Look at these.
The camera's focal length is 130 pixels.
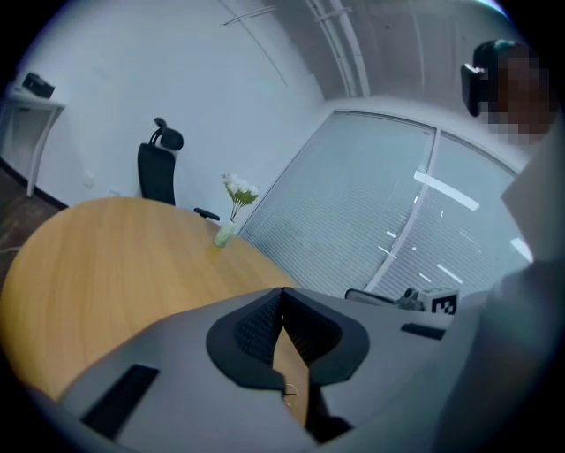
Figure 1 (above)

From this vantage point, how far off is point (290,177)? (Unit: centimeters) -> Approx. 119.8 centimetres.
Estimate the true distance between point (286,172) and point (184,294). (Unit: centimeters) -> Approx. 124.4 centimetres.
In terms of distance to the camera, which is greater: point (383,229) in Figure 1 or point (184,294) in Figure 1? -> Point (383,229) in Figure 1.
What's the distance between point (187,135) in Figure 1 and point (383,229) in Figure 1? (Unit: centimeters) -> Approx. 155.1 centimetres.
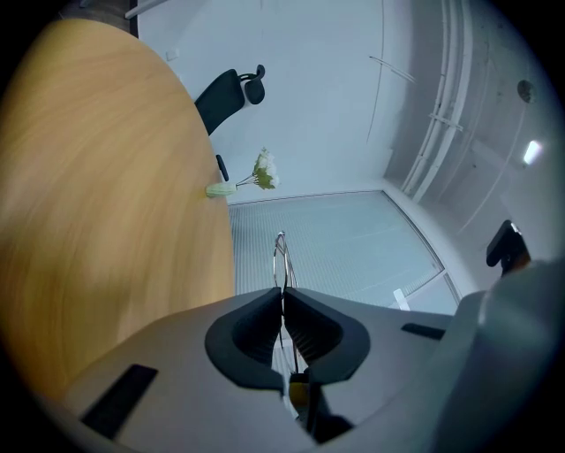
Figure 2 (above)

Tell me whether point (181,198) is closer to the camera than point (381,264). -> Yes.
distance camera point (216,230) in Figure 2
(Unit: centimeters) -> Approx. 57.6 centimetres.
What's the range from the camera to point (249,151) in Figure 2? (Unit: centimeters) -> Approx. 113.6 centimetres.
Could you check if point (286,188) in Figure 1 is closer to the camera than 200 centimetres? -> Yes.
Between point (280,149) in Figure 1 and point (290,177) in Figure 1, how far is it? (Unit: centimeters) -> Approx. 46.5 centimetres.
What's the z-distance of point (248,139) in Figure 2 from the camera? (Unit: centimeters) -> Approx. 106.1 centimetres.
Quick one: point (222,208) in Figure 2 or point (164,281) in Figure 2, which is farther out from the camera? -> Point (222,208) in Figure 2.
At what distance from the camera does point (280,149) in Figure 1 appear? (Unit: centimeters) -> Approx. 139.0 centimetres.
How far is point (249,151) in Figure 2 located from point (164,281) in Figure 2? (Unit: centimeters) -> Approx. 121.2 centimetres.
